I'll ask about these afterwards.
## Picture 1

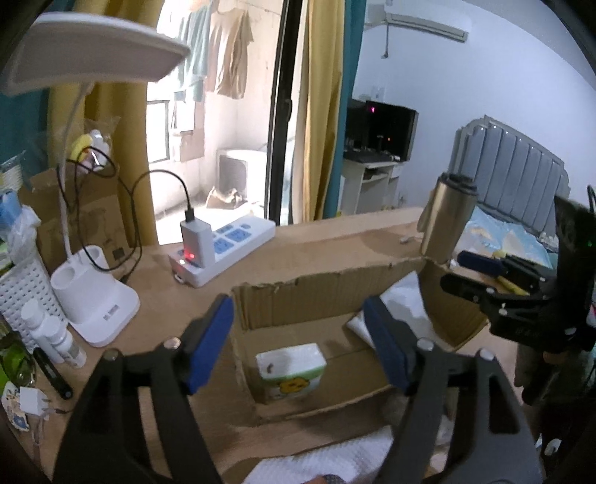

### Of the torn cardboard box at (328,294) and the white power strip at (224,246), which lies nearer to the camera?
torn cardboard box

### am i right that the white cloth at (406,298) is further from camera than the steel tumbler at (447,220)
no

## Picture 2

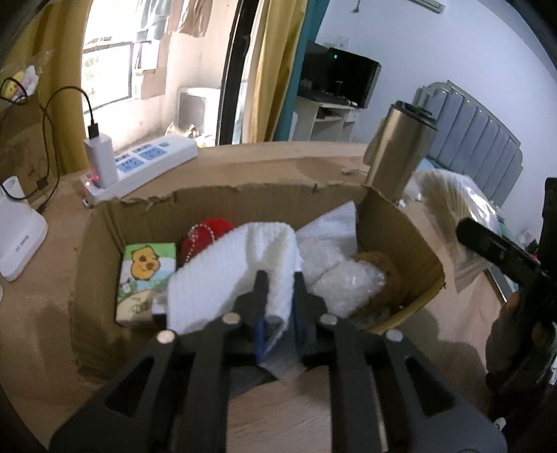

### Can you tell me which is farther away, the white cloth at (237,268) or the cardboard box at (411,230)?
cardboard box

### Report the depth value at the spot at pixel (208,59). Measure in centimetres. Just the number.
176.1

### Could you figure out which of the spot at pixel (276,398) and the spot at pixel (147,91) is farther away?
spot at pixel (147,91)

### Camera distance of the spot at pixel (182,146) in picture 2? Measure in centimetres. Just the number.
28.8

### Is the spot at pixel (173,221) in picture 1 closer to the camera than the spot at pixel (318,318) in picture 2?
no

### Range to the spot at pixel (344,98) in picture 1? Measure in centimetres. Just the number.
91.8

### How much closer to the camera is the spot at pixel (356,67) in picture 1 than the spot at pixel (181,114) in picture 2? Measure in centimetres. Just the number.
74.7

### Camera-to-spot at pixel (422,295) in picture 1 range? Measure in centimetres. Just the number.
29.0

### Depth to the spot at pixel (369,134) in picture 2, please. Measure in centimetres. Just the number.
181.4

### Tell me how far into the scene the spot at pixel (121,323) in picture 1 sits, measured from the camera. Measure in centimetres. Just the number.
19.9

